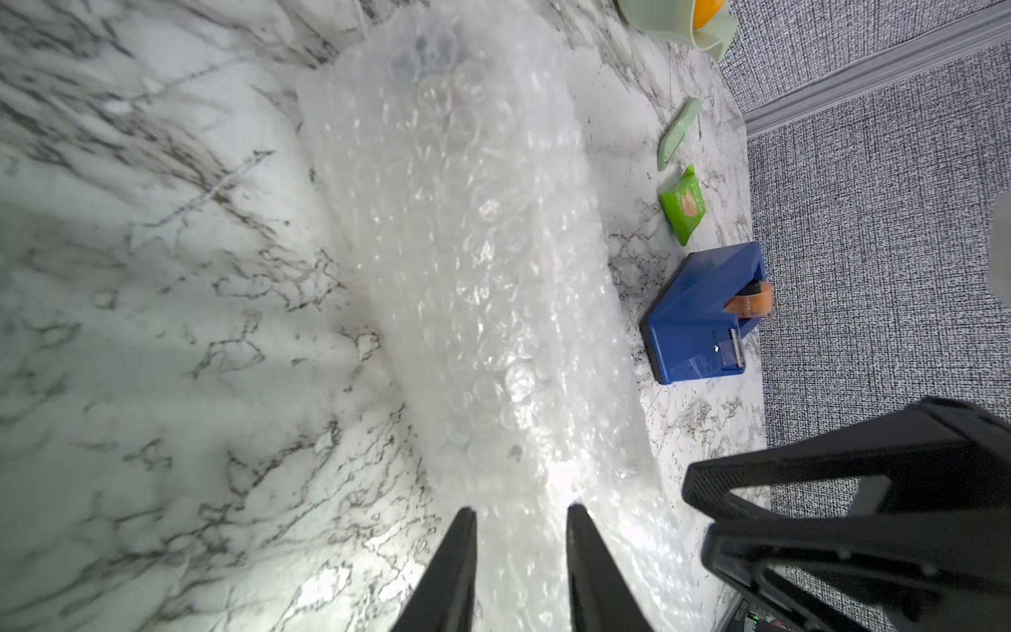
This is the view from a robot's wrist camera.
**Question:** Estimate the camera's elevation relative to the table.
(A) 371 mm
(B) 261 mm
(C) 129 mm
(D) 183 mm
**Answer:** (C)

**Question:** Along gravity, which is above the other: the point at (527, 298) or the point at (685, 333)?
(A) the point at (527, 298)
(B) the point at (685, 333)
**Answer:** (A)

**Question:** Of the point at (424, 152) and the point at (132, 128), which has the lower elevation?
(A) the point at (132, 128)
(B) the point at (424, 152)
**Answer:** (A)

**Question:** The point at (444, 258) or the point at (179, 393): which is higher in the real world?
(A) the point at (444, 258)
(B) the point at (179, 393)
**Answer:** (A)

